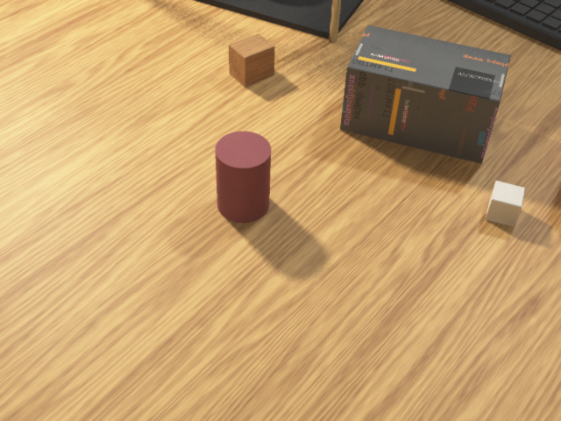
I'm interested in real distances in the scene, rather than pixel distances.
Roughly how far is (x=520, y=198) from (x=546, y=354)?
0.132 m

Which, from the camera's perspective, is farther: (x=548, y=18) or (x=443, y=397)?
(x=548, y=18)

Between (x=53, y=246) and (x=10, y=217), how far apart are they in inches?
1.97

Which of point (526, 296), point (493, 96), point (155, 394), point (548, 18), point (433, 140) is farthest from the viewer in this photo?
point (548, 18)

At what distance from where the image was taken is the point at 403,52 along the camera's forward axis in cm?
66.5

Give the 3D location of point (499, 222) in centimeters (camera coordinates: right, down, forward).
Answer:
(17.6, 1.0, 62.0)

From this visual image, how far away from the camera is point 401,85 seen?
25.28 inches

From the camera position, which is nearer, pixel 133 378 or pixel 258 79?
pixel 133 378

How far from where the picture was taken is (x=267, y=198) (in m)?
0.612

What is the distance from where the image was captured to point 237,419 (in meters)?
0.492

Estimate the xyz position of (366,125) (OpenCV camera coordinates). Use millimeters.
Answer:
(77, -75, 683)

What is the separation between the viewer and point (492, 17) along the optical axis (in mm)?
830

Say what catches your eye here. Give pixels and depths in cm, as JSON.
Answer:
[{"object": "box", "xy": [423, 93], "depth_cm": 64.0}, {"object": "block", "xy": [505, 203], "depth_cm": 60.5}]

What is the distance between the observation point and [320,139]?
0.687 meters

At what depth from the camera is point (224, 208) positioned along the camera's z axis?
608 millimetres

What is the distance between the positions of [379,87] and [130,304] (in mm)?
275

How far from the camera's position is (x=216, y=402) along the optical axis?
0.501 metres

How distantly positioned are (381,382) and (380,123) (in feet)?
0.824
